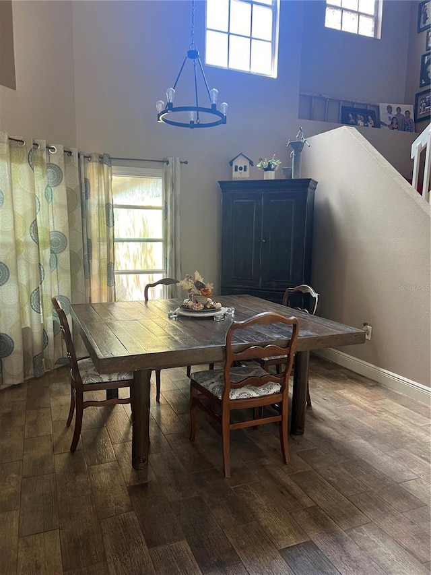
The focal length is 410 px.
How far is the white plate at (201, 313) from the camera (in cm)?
290.0
